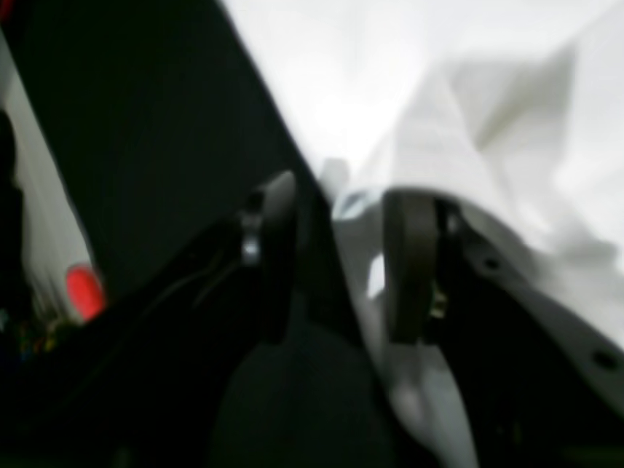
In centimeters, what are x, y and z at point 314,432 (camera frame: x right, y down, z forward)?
(0.2, 9.6, 19.2)

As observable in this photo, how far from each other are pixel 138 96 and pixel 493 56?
0.717 feet

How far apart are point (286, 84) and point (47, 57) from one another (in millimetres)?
289

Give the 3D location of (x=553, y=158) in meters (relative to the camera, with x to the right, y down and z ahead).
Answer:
(0.067, -0.021, 0.103)

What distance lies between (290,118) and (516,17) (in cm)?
9.3

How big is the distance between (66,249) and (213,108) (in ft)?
0.858

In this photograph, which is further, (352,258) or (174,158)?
(174,158)

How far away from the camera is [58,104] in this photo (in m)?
0.346

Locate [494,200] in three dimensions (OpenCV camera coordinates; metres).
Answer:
(0.052, -0.009, 0.107)

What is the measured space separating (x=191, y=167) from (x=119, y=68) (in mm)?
98

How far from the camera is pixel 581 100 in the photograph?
96 mm

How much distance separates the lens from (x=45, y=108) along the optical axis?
36.8 centimetres

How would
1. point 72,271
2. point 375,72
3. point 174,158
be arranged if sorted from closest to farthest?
1. point 375,72
2. point 174,158
3. point 72,271

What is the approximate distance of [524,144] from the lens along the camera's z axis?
10.8 centimetres

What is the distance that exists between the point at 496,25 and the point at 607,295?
0.081 m

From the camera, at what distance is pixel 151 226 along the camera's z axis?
0.885 feet

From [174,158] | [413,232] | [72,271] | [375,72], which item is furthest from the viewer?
[72,271]

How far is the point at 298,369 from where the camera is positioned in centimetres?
19.2

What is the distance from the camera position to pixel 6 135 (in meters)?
0.446

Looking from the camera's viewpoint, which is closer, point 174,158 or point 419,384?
point 419,384

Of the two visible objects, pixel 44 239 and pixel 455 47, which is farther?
pixel 44 239

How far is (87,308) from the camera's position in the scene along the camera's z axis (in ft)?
1.083

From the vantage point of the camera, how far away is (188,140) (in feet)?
0.735
